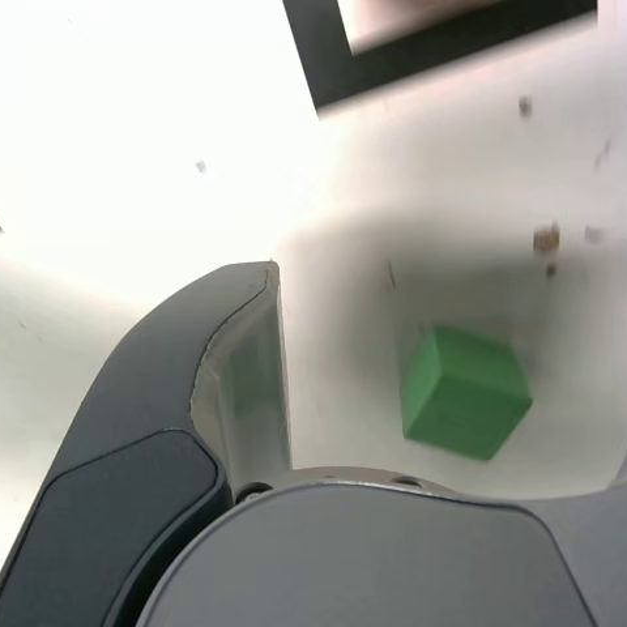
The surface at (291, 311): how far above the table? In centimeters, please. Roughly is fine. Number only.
0
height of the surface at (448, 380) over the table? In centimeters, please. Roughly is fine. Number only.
4
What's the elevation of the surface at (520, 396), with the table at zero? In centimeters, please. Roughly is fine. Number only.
4
